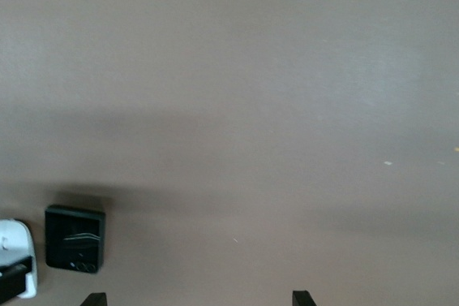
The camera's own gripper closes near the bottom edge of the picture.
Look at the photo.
How far must I translate sideways so my jaws align with the mouse?
A. right: 0.253m
B. left: 0.253m
B. left: 0.253m
Looking at this frame, how far are the fingertips from the phone?
A. 0.158m
B. 0.287m
B. 0.287m
the depth at the mouse?
A. 0.152m
B. 0.094m
C. 0.245m
D. 0.394m
D. 0.394m
